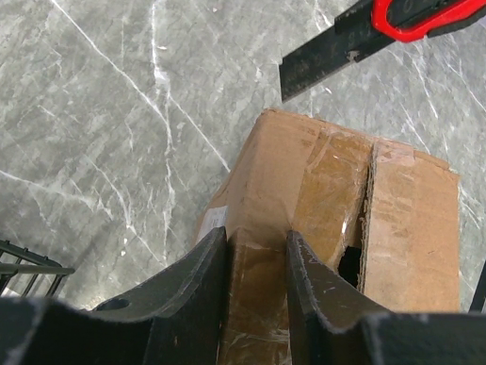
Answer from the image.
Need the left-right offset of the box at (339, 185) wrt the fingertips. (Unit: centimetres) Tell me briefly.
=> Something like 3.4 centimeters right.
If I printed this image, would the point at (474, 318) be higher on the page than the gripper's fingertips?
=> No.
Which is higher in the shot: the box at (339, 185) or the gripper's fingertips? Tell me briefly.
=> In the shot, the box at (339, 185) appears higher than the gripper's fingertips.
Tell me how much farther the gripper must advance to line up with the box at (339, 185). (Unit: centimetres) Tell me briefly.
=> Roughly 2.0 centimeters.
